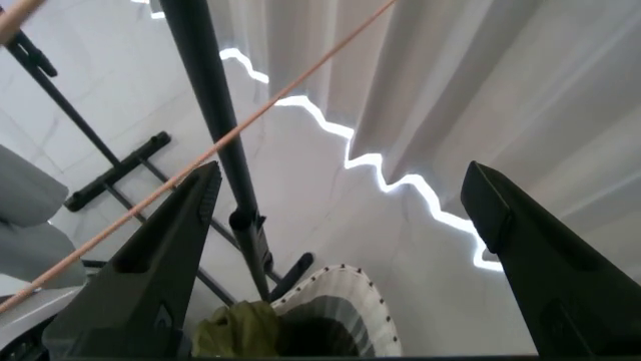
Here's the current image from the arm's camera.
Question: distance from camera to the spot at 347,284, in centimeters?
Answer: Roughly 69.0 cm.

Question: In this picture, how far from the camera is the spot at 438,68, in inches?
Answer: Roughly 29.9 in.

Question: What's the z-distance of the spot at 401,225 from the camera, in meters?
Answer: Roughly 1.148 m.

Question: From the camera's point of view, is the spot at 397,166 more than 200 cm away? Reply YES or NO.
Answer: NO.

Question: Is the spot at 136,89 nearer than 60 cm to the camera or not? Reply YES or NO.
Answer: NO.

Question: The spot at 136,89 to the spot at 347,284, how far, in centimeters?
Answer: Roughly 119.7 cm.

